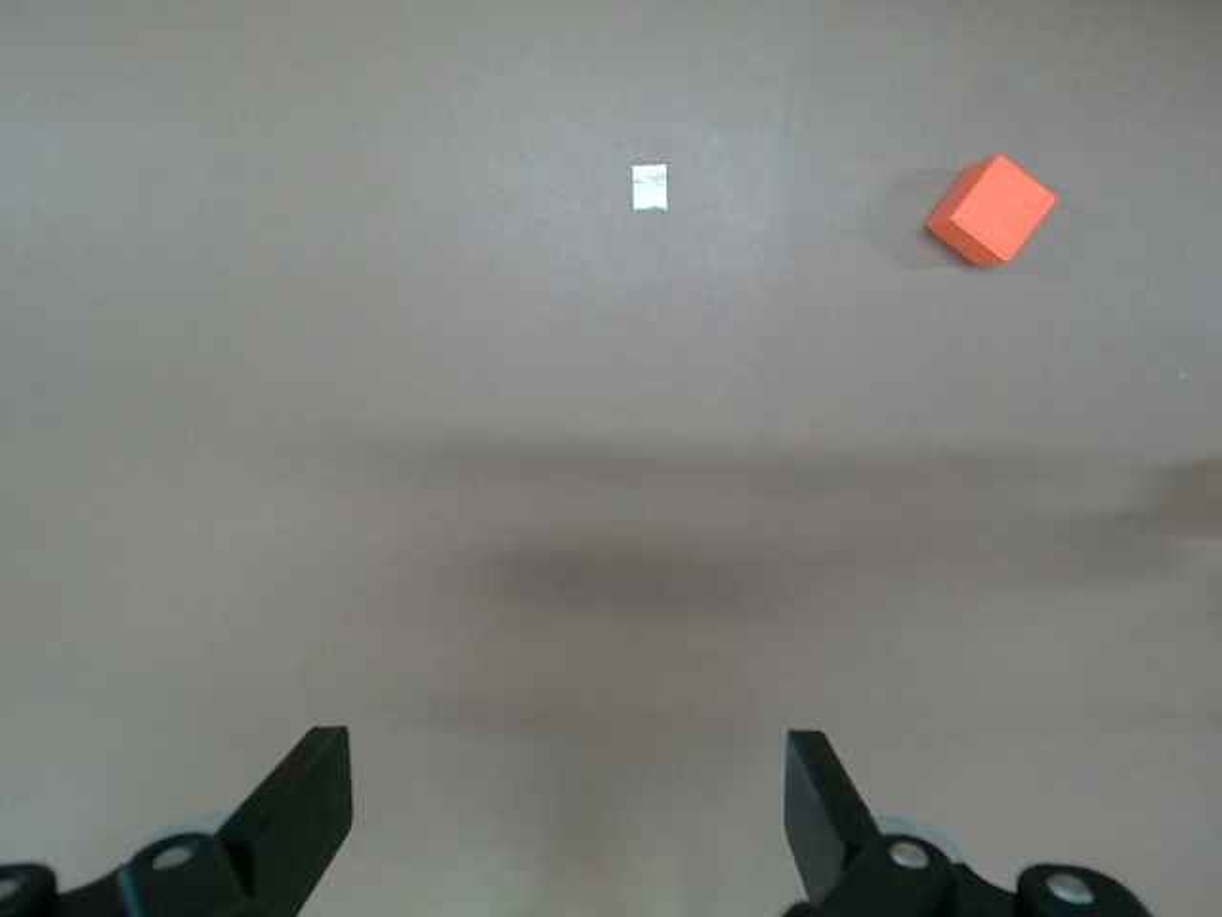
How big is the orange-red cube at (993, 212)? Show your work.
Physical size ≈ 5.9 cm
Opposite edges: (955, 184), (1027, 238)
Apparent size = √((1027 - 955)² + (238 - 184)²) = 90 px
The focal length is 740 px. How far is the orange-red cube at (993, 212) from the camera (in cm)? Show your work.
Distance = focal length × physical size / apparent size = 740 × 5.9 / 90 = 48.5 cm
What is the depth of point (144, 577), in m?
0.61
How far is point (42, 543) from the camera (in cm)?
60.2
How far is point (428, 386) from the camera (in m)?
0.56
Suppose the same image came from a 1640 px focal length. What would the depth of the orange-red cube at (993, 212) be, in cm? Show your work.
Distance = focal length × physical size / apparent size = 1640 × 5.9 / 90 = 107.5 cm
